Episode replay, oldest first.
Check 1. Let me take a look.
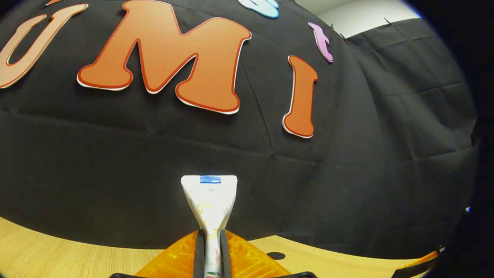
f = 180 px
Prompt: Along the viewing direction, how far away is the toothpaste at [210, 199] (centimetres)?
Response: 12.9 centimetres

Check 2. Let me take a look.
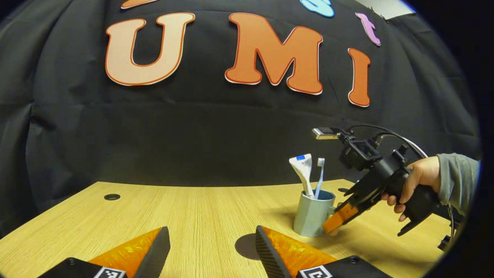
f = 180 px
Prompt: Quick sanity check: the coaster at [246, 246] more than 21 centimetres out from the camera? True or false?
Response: true

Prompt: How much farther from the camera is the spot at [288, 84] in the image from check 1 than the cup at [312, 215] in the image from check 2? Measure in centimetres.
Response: 20.5 centimetres

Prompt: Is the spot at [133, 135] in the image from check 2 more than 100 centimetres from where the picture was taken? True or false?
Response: false

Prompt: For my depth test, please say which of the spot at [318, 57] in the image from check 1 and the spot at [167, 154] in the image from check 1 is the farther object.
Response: the spot at [318, 57] in the image from check 1

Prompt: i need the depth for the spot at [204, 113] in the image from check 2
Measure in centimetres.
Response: 54.2 centimetres

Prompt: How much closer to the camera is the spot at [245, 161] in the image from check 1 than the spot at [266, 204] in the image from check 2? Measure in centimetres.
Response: 7.6 centimetres

